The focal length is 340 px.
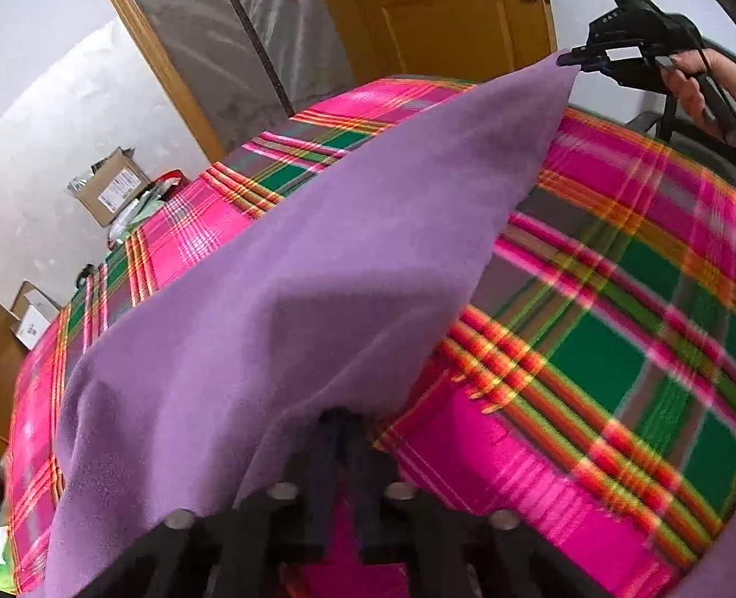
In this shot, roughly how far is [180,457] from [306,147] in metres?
0.310

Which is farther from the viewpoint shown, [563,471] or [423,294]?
[423,294]

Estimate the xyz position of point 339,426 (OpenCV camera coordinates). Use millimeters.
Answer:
(-9, 43, 108)

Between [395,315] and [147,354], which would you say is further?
[147,354]

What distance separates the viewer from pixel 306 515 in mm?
67

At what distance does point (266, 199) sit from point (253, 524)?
0.261 meters

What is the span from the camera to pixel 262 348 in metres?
0.144

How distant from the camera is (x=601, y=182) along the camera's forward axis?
18.6cm

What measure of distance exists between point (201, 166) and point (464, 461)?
1.204 meters

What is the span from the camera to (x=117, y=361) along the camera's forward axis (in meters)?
0.162

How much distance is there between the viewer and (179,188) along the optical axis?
0.823 meters

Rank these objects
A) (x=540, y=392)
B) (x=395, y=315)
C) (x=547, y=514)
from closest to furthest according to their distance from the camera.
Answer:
1. (x=547, y=514)
2. (x=540, y=392)
3. (x=395, y=315)

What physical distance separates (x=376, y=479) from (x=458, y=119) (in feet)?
0.788

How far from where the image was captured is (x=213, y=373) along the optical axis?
0.147 m

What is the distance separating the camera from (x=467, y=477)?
0.105 m

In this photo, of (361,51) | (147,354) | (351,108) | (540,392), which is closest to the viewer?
(540,392)

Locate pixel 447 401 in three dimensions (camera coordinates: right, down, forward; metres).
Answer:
(0.032, 0.040, 0.125)

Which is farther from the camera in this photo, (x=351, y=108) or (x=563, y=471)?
(x=351, y=108)

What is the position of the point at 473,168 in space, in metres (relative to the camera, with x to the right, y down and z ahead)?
(0.069, -0.087, 0.202)

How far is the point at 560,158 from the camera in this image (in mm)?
213

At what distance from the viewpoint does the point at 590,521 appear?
79 mm

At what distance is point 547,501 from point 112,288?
15.74 inches

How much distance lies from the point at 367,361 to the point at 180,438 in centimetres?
9.8
